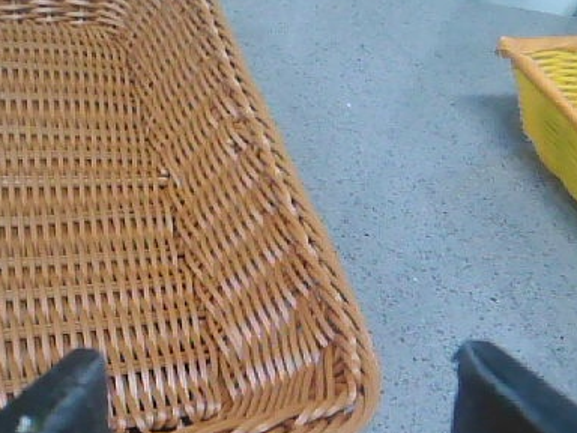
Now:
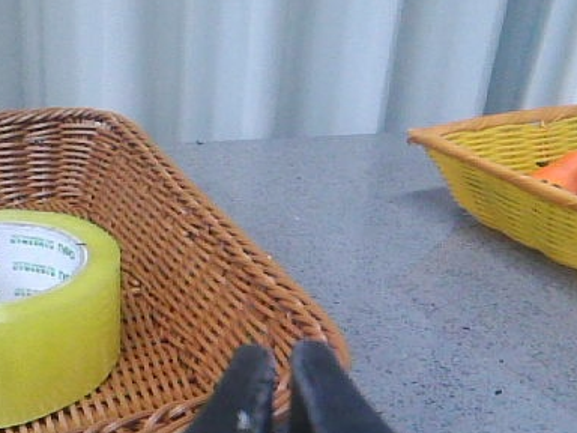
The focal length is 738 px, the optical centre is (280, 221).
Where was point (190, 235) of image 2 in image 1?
[235, 146]
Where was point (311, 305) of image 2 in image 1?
[352, 307]
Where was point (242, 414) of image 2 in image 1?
on the gripper
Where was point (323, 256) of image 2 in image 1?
[367, 166]
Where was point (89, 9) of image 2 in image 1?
out of view
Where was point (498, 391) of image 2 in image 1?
hidden
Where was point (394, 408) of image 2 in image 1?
[399, 386]
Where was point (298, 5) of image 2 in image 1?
out of view
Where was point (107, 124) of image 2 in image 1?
out of view
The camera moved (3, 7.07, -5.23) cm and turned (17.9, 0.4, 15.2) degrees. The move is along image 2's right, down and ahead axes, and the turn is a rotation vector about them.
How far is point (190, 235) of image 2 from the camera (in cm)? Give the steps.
Same point in image 1: (235, 146)
Lens distortion: small
Corrected for the turn = (235, 146) rotated by (-17.9, -0.4, -15.2) degrees = (242, 392)
Shift in y = 392 − 235 = 157 px
Pixels from centre = 392 − 221 = 171 px
Depth = (focal length × move down − pixels from centre × move ahead) / shift = (738 × 7.07 − 171 × (-5.23)) / 157 = (5217.66 − (-894.33)) / 157 = 6111.99 / 157 = 38.9 cm
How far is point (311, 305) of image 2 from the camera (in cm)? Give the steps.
Same point in image 1: (352, 307)
Lens distortion: small
Corrected for the turn = (352, 307) rotated by (-17.9, -0.4, -15.2) degrees = (407, 531)
Shift in y = 531 − 305 = 226 px
Pixels from centre = 531 − 221 = 310 px
Depth = (focal length × move down − pixels from centre × move ahead) / shift = (738 × 7.07 − 310 × (-5.23)) / 226 = (5217.66 − (-1621.3)) / 226 = 6838.96 / 226 = 30.3 cm
